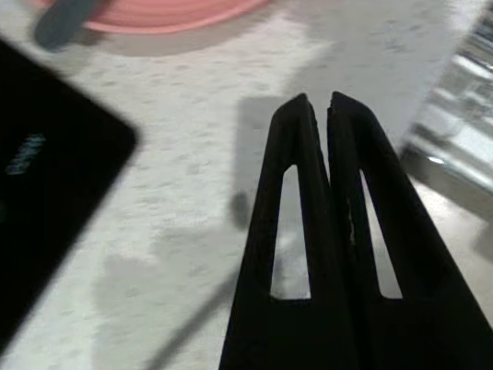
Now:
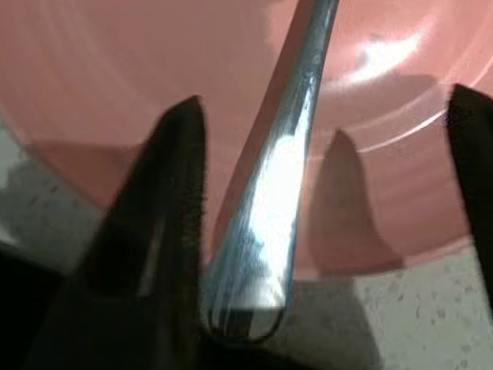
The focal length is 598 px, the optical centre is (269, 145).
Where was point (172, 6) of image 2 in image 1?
out of view
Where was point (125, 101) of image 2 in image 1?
out of view
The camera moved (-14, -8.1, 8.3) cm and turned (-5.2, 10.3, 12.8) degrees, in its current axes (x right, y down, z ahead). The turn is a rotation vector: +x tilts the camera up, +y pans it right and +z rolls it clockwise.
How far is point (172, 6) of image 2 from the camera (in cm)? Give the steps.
Same point in image 1: out of view, so can't triangulate
Estimated depth: about 16.8 cm
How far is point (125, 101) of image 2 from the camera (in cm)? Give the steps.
Same point in image 1: out of view, so can't triangulate
Estimated depth: about 16.3 cm
